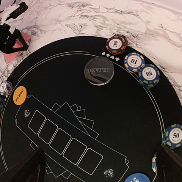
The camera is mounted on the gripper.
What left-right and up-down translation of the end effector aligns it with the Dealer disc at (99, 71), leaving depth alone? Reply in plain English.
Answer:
The end effector points straight at the Dealer disc at (99, 71) after shifting 0.2 centimeters left and 0.8 centimeters up.
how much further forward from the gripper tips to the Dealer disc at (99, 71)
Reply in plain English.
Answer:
The remaining forward travel before the fingers are even with the Dealer disc at (99, 71) is 18.6 centimeters.
